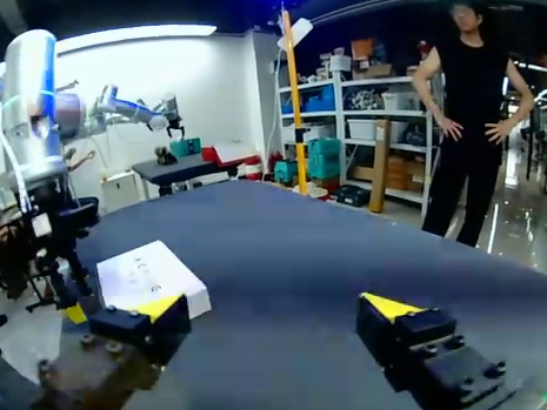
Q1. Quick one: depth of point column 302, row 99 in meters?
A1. 3.48 m

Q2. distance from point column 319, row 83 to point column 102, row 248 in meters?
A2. 3.10 m

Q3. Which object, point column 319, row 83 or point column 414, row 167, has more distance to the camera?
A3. point column 319, row 83

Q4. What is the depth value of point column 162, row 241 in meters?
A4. 0.54 m

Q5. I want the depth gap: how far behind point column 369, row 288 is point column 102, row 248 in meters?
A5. 0.18 m

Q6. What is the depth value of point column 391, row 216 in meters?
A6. 2.27 m

